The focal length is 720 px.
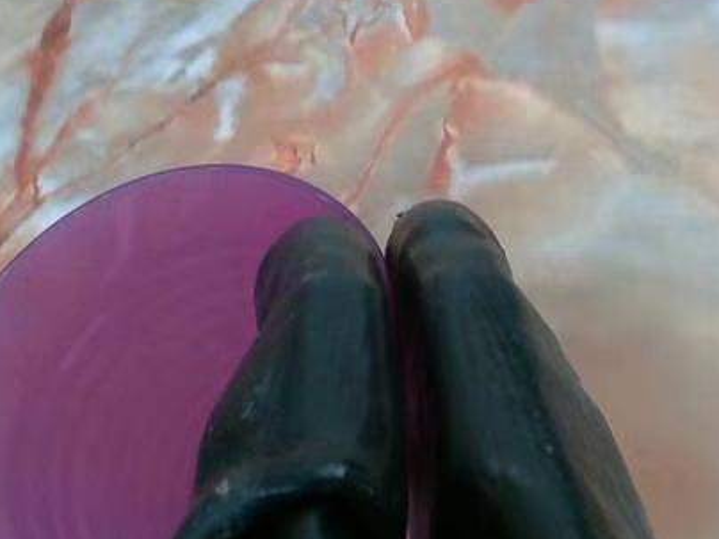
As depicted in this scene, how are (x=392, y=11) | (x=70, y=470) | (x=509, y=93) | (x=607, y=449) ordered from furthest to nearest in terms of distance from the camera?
(x=392, y=11) → (x=509, y=93) → (x=70, y=470) → (x=607, y=449)

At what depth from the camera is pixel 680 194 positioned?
19.6 cm

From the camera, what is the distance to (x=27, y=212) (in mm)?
278

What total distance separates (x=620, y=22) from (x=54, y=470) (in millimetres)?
219

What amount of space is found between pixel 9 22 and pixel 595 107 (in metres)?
0.31

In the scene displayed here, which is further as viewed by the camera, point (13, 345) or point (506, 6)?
point (506, 6)

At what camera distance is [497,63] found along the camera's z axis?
24.9 cm

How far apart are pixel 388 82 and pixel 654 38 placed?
3.45 inches

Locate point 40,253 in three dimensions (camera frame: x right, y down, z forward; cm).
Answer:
(-5.8, -0.3, 13.1)

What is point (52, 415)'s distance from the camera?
121 millimetres

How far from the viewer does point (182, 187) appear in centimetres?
12.8

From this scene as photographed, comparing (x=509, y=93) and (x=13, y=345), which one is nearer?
(x=13, y=345)

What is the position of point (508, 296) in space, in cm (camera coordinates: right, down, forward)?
(1.6, 0.3, 7.8)

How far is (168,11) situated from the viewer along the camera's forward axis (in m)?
0.34

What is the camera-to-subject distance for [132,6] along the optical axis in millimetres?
349

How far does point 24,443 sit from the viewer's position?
11.8 cm

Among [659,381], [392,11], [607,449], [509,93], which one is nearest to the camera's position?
[607,449]

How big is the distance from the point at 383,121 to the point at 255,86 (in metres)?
0.06

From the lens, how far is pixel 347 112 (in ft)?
0.84

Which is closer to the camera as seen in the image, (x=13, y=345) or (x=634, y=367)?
(x=13, y=345)

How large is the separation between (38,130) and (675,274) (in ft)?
0.85

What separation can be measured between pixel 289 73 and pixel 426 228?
20.0cm

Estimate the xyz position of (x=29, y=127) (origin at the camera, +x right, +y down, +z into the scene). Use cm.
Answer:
(-14.2, -6.1, 31.3)
